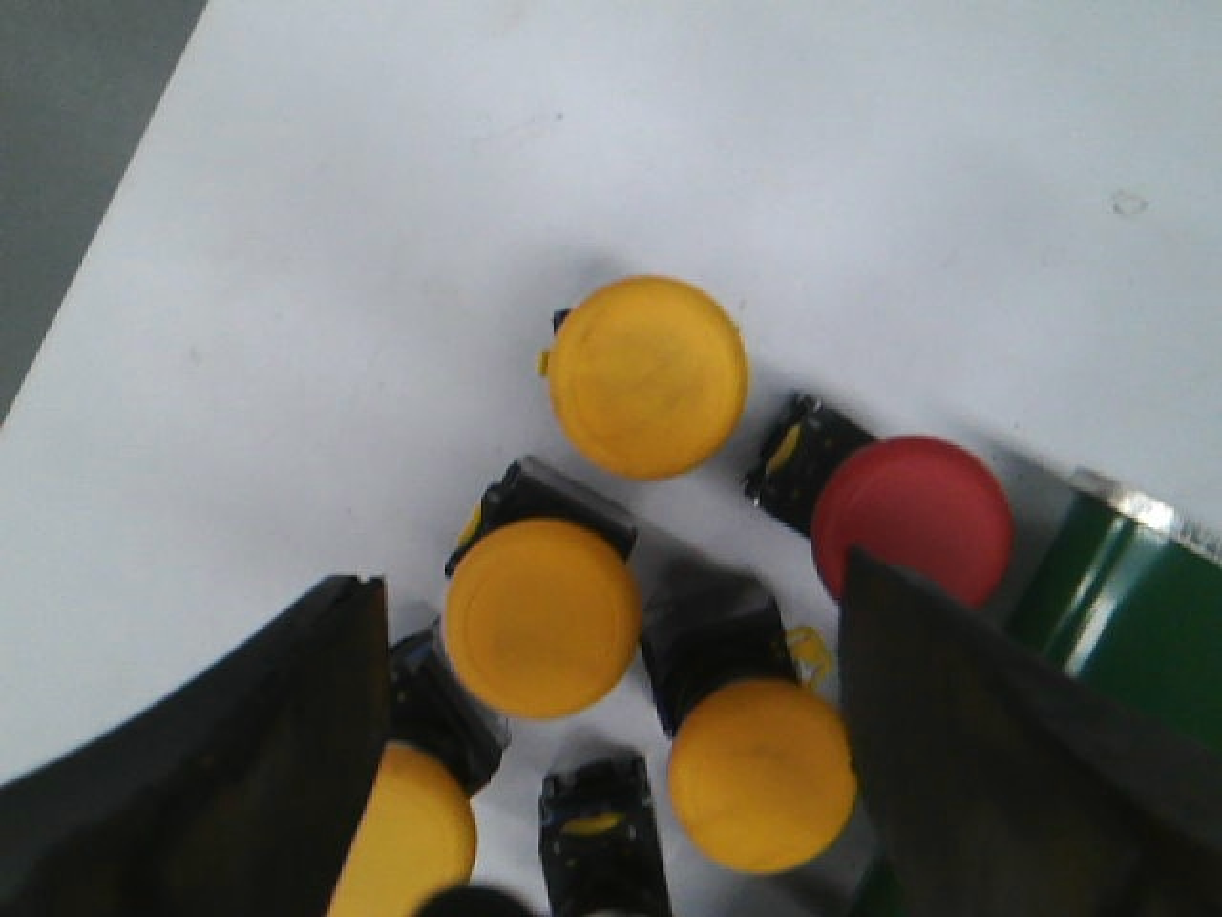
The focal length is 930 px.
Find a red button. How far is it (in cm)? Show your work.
Location: (913, 501)
Opposite edges: (816, 513), (1013, 525)
Size in pixels = √((1013 − 816)² + (525 − 513)²) = 197 px
Real size ≈ 3.8 cm
Distance from the camera = focal length × real size / size in pixels = 930 × 3.8 / 197 = 17.9 cm
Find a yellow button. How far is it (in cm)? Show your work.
Location: (646, 363)
Opposite edges: (570, 436), (729, 317)
Size in pixels = √((729 − 570)² + (436 − 317)²) = 199 px
Real size ≈ 3.8 cm
Distance from the camera = focal length × real size / size in pixels = 930 × 3.8 / 199 = 17.8 cm
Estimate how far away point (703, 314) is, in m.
0.177
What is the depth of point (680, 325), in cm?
17.6
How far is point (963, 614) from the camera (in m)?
0.102
